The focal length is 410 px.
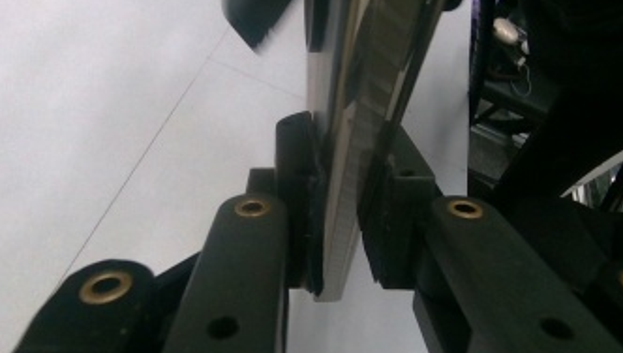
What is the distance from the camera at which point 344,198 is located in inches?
3.49

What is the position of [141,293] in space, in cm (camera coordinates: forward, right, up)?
(6.1, -2.6, -1.8)

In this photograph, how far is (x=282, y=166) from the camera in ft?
0.310

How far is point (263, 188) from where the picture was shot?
98 millimetres

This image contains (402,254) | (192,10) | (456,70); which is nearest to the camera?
(402,254)

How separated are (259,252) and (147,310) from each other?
0.020 metres

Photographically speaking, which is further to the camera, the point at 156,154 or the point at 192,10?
the point at 192,10

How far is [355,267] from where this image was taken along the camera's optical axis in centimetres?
22.6

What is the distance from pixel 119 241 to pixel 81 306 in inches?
5.88

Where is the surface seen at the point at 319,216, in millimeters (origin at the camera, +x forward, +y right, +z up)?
(93, 2, -9)

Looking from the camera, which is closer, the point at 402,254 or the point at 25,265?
the point at 402,254

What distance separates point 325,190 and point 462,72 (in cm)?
31.8

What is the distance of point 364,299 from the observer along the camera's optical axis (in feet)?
0.714

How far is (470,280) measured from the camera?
0.205 feet

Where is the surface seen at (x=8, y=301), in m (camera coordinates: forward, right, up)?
(0.167, -0.127, -0.052)

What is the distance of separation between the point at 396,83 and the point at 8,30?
26.9 cm

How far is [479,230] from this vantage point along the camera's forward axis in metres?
0.074

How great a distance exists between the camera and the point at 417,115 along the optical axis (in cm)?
31.4

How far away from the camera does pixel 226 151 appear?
0.242 metres

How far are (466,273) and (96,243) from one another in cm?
17.9

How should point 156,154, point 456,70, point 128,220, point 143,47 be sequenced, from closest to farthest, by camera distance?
1. point 128,220
2. point 156,154
3. point 143,47
4. point 456,70

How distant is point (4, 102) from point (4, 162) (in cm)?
3.9

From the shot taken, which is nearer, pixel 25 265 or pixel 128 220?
pixel 25 265
